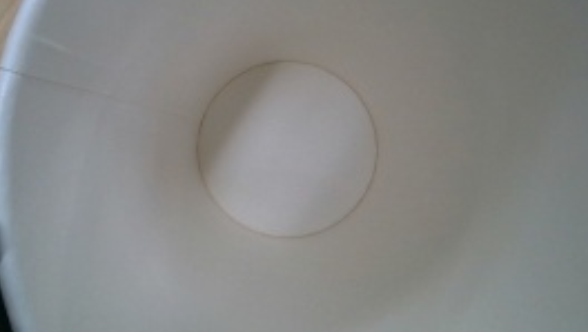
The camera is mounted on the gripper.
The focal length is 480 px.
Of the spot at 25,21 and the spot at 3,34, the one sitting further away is the spot at 3,34.
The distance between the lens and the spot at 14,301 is 0.063 meters.
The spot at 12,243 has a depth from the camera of 0.064 meters.
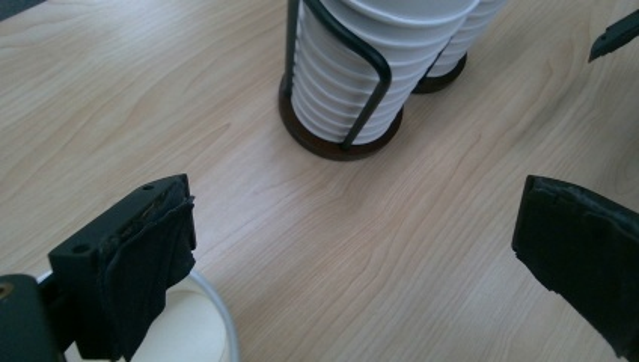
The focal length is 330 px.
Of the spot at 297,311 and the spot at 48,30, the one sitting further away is the spot at 48,30.
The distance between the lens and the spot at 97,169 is 0.238 meters.
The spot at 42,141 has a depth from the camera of 0.239 meters.
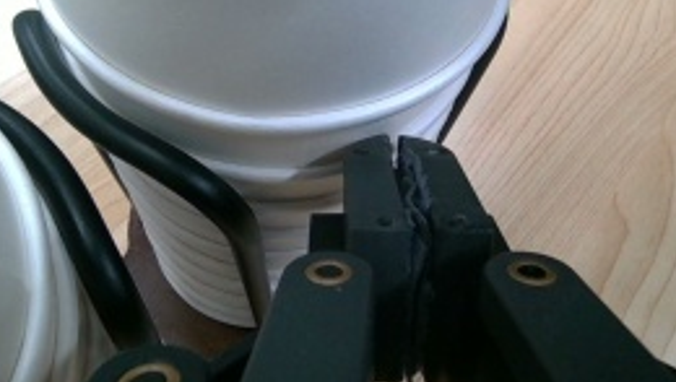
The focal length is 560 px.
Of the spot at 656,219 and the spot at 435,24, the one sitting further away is the spot at 656,219.
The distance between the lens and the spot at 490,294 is 0.070 meters.
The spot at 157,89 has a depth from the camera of 0.100 meters.
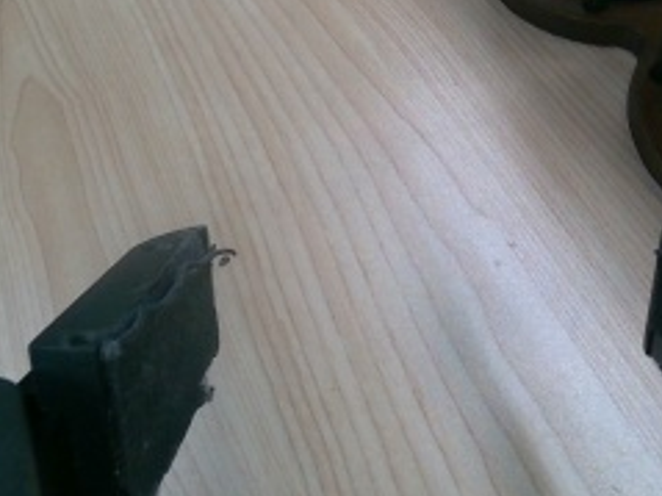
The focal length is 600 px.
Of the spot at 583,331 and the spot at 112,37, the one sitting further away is the spot at 112,37.
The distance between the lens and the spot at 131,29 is 0.259 meters.
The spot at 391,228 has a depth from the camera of 0.197 meters.
